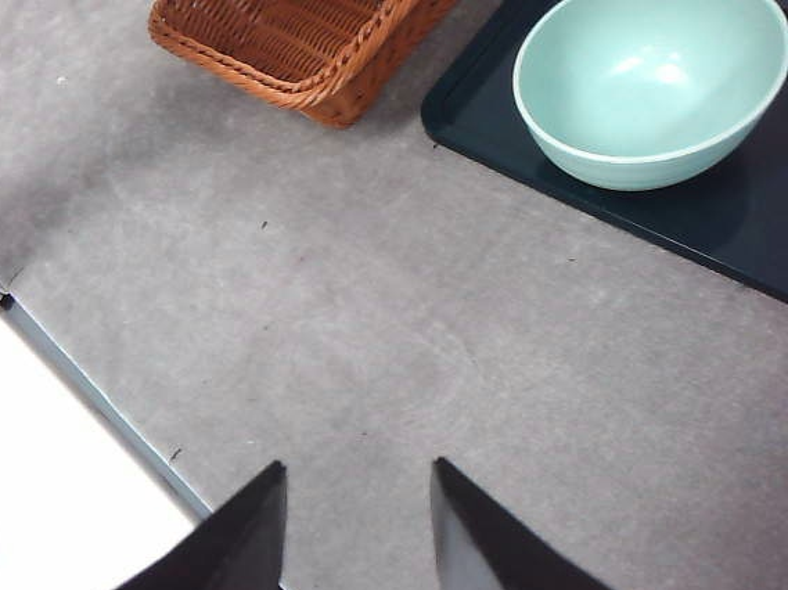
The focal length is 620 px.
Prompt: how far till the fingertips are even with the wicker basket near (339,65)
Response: approximately 11.3 inches

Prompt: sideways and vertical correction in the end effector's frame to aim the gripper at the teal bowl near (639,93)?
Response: right by 6.2 inches, up by 2.7 inches

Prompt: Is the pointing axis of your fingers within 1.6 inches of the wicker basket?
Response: no

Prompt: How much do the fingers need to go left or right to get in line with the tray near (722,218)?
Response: right by 7.1 inches

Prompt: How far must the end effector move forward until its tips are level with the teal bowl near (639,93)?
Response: approximately 10.7 inches

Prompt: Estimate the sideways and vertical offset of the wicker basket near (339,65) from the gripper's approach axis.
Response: left by 0.4 inches, up by 3.3 inches

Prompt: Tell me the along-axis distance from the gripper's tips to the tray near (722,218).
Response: approximately 8.1 inches

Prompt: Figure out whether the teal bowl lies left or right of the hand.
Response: right

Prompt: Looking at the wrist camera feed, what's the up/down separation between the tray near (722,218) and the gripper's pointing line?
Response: up by 0.5 inches

